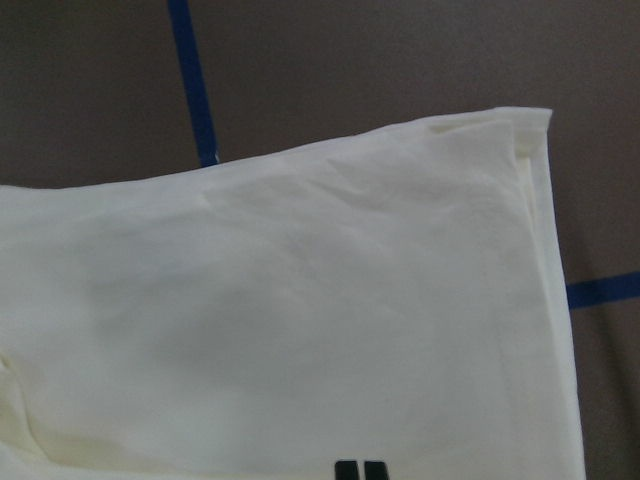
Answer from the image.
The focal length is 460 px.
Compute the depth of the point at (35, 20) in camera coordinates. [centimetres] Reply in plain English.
Along the camera's viewing axis, the point at (35, 20) is 23.5 cm out.
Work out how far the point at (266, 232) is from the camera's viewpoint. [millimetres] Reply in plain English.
Seen from the camera, the point at (266, 232) lies at a depth of 204 mm.
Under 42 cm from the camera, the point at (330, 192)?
Yes.
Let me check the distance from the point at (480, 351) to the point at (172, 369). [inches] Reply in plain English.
The point at (172, 369) lies at a distance from the point at (480, 351) of about 5.3 in.
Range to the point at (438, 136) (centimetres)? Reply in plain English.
Along the camera's viewing axis, the point at (438, 136) is 19.7 cm out.
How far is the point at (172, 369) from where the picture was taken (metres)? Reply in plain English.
The point at (172, 369) has a depth from the camera of 0.208 m.
